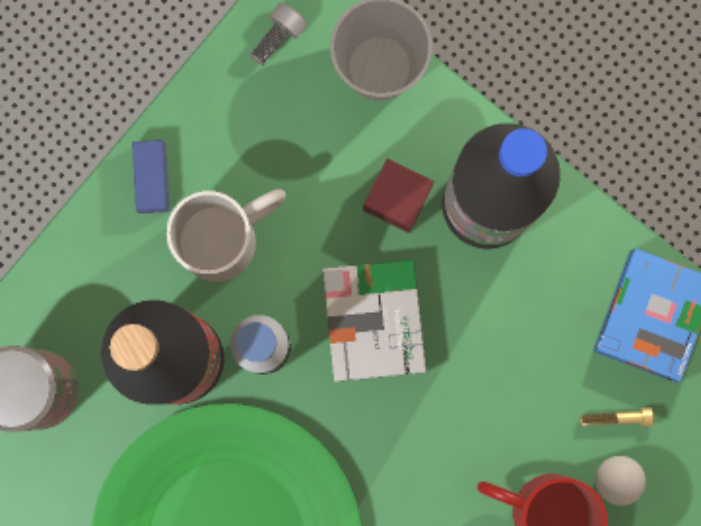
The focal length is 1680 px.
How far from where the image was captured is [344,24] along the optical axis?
1.352 meters

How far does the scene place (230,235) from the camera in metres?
1.409

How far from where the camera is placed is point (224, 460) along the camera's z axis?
139.3 centimetres

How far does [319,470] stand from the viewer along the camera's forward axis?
1383 mm

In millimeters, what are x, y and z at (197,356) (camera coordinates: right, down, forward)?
(-110, 67, 1208)

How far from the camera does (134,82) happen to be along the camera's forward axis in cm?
212.0

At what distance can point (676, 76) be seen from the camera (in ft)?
6.957

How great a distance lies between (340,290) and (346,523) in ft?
0.622

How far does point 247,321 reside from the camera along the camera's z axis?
1.306 meters

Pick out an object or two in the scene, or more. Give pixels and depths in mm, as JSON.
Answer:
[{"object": "block", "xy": [150, 177], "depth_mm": 1391}, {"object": "box", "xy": [373, 321], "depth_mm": 1380}, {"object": "mug", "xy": [218, 233], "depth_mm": 1409}]

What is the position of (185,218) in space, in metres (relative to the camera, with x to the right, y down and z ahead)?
(-0.137, -0.037, 1.388)

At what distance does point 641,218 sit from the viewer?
2.106 metres
